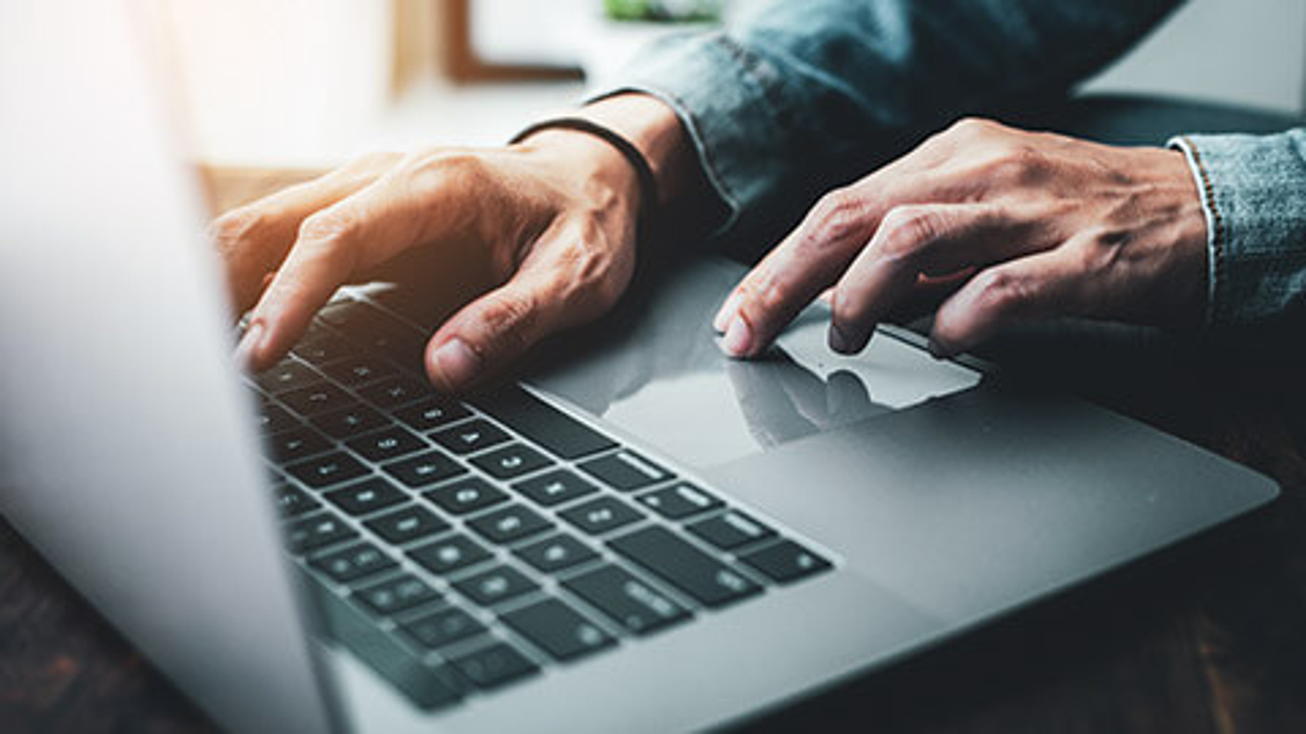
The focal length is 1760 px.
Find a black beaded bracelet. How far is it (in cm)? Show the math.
Pixel: (613, 142)
Edge pixels: (550, 118), (657, 188)
Apparent size = √((657 − 550)² + (188 − 118)²) = 128 px
Real size ≈ 5.8 cm
Depth = focal length × real size ÷ apparent size = 1760 × 5.8 ÷ 128 = 79.8 cm
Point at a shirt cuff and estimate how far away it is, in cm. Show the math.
Pixel: (716, 115)
Edge pixels: (670, 36), (763, 207)
Apparent size = √((763 − 670)² + (207 − 36)²) = 195 px
Real size ≈ 9.5 cm
Depth = focal length × real size ÷ apparent size = 1760 × 9.5 ÷ 195 = 85.7 cm
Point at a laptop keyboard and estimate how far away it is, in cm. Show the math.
Pixel: (482, 517)
Edge pixels: (265, 436), (804, 577)
Apparent size = √((804 − 265)² + (577 − 436)²) = 557 px
Real size ≈ 15.6 cm
Depth = focal length × real size ÷ apparent size = 1760 × 15.6 ÷ 557 = 49.3 cm
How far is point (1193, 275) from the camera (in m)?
0.67
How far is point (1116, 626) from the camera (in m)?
0.49
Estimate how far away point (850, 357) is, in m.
0.64
